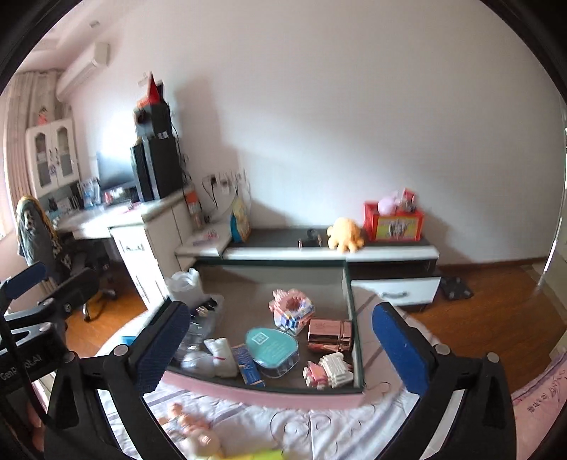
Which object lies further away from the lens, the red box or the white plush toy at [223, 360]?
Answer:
Comparing how far the red box and the white plush toy at [223, 360] are from the camera, the farther is the red box.
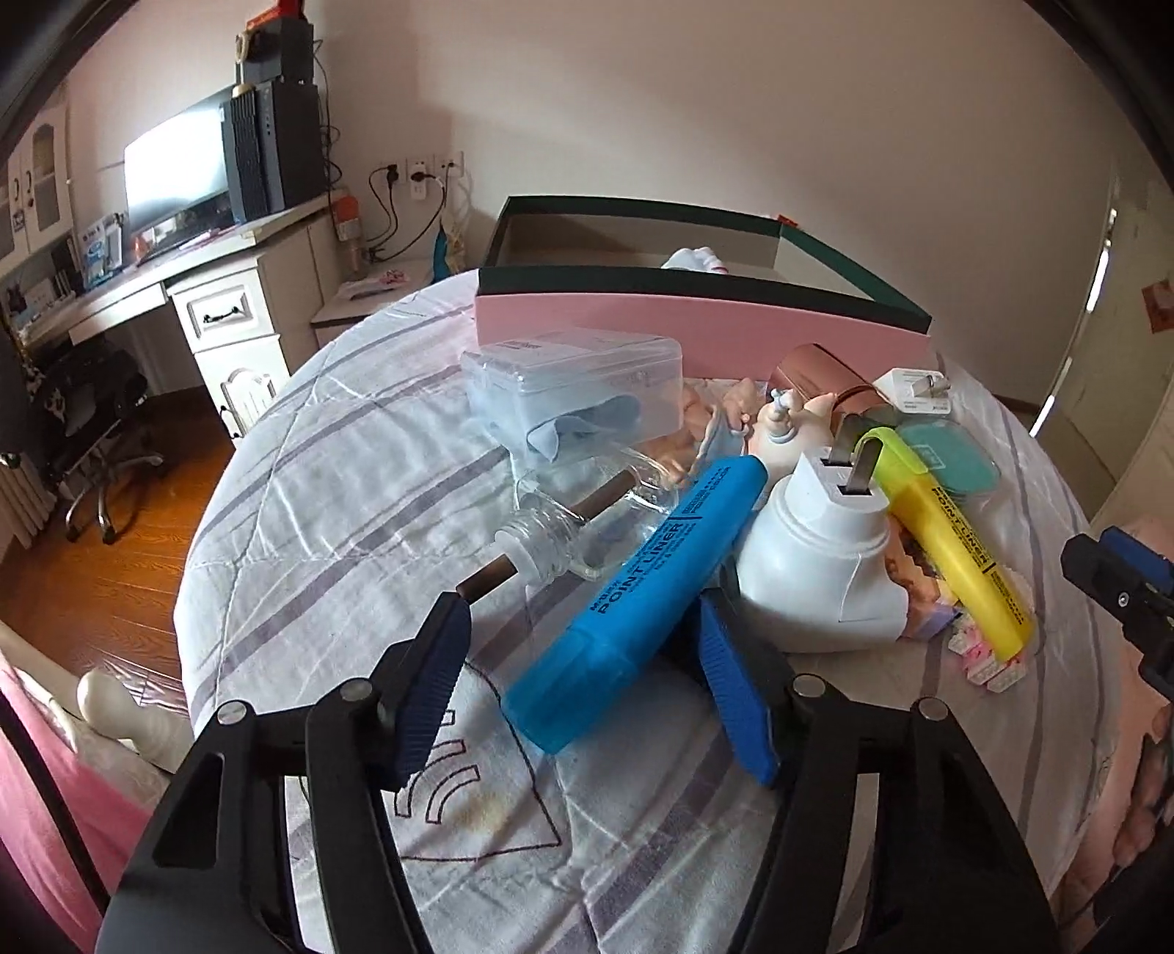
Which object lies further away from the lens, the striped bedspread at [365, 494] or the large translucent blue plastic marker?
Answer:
Comparing how far the striped bedspread and the large translucent blue plastic marker are from the camera, the farther is the striped bedspread.
